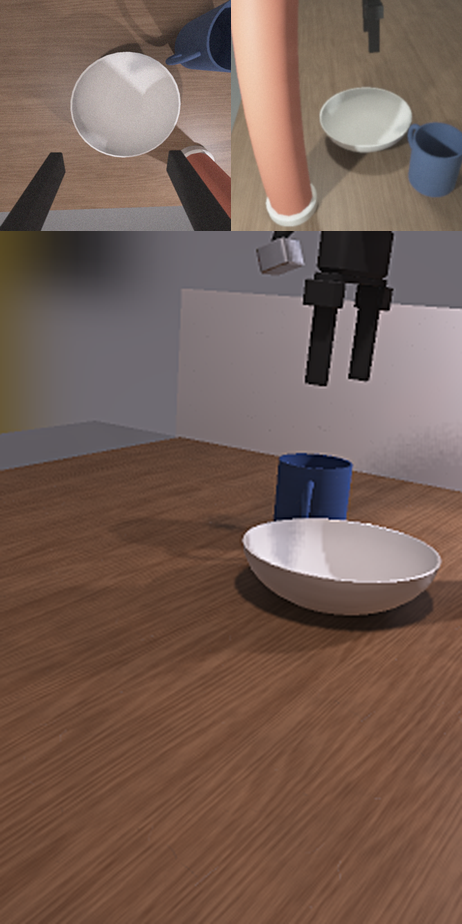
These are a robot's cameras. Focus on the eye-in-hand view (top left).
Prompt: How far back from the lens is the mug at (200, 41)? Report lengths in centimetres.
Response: 19.7cm.

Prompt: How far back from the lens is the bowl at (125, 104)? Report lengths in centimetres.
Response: 31.4cm.

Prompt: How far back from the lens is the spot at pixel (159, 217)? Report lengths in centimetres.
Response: 171.3cm.

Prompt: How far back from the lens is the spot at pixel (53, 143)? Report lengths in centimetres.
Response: 35.0cm.

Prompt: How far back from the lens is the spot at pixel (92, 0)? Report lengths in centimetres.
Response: 25.4cm.

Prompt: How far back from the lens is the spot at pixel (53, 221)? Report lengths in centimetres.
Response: 172.1cm.

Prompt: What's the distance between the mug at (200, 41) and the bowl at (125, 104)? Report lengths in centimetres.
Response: 16.7cm.

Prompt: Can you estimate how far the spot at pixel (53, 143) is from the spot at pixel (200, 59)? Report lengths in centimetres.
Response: 33.9cm.

